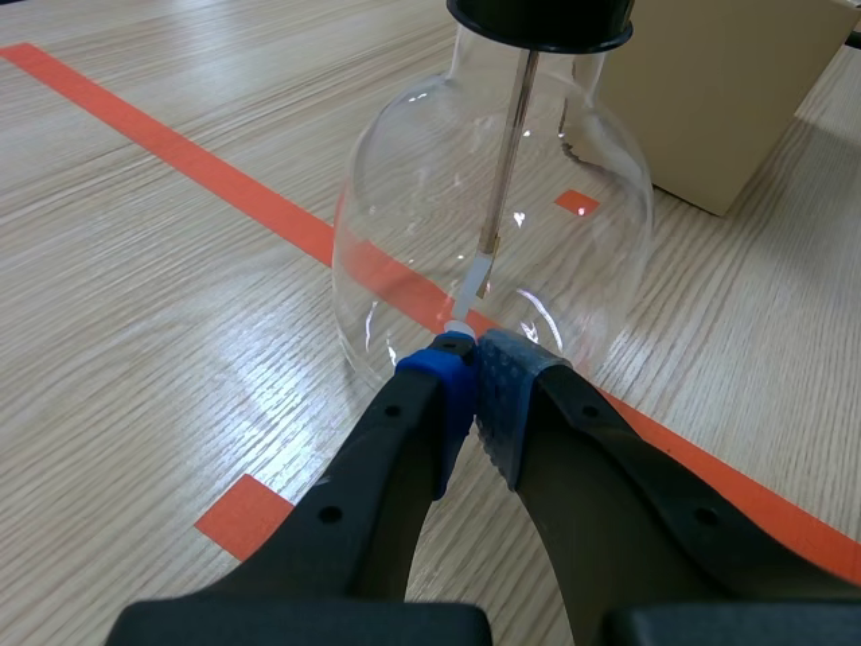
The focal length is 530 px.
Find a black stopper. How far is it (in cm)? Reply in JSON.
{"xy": [545, 26], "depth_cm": 10.0}
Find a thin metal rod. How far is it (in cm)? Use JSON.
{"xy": [528, 63], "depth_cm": 10.6}
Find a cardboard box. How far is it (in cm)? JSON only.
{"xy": [709, 81], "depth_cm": 24.3}
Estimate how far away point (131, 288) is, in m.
0.200
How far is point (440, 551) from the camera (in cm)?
15.0
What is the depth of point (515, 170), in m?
0.123
